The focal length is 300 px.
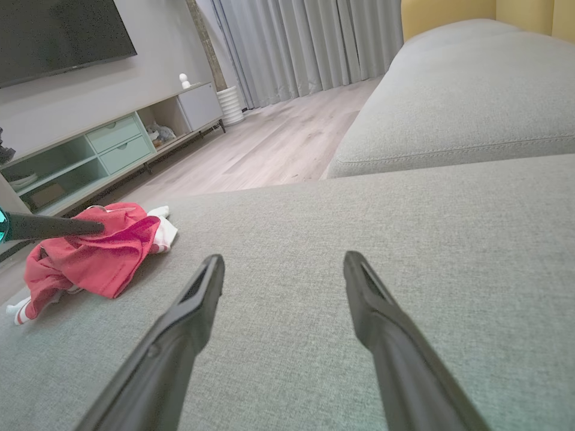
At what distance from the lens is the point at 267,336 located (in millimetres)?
177

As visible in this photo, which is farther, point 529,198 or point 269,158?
point 269,158

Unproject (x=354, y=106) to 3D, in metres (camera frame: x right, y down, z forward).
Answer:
(0.530, -0.858, 2.419)

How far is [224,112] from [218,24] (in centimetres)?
121.3

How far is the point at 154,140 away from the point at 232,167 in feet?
3.193

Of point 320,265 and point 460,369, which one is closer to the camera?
point 460,369

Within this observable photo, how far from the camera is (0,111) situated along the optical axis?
68.74 inches

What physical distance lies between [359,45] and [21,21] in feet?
9.386

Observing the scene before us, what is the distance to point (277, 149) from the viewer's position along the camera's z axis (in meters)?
1.998

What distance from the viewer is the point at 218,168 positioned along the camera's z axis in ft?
6.657

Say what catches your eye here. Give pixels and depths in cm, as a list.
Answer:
- garment [93,258]: 28.2 cm
- low TV cabinet [93,155]: 193.3 cm

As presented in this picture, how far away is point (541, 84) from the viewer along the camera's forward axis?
49.7 cm

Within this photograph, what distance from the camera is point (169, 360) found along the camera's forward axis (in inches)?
2.60

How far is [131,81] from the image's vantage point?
2.560 meters

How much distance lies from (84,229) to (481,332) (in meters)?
0.343

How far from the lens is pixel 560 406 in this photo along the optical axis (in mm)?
105

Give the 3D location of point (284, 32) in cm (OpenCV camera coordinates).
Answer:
(-3.3, -203.5, 343.0)

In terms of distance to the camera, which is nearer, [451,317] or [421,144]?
[451,317]
